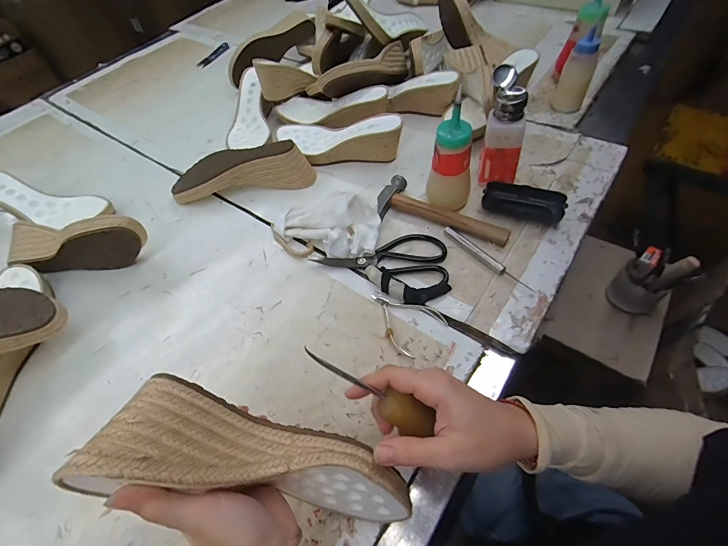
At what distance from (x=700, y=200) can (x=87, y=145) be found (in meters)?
1.595

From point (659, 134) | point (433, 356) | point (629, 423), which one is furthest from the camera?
point (659, 134)

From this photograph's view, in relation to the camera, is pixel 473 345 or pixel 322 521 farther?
pixel 473 345

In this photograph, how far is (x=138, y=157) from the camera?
0.708 meters

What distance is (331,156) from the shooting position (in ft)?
2.051

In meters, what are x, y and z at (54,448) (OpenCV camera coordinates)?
(-0.342, 0.194, 0.390)

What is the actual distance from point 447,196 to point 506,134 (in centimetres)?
11.3

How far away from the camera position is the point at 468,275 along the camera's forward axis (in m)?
0.477

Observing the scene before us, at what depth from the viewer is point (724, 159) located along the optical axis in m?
0.907

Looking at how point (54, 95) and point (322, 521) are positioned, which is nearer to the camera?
point (322, 521)

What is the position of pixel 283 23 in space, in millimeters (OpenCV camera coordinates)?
(-178, -553, 781)

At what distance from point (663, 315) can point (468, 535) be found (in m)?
0.555

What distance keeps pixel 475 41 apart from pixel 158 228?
695 millimetres

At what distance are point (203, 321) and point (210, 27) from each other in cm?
100.6

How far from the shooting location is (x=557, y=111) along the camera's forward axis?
670 mm

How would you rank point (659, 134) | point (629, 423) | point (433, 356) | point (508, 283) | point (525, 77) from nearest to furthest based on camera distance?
point (629, 423), point (433, 356), point (508, 283), point (525, 77), point (659, 134)

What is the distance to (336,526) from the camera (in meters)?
0.326

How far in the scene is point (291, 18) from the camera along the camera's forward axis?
792 millimetres

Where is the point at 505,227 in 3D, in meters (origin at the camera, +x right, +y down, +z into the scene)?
(0.207, -0.067, 0.517)

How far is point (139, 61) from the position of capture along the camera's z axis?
974 mm

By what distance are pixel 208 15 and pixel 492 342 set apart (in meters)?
1.265

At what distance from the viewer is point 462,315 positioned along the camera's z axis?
0.439 m

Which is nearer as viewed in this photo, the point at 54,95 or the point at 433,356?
the point at 433,356
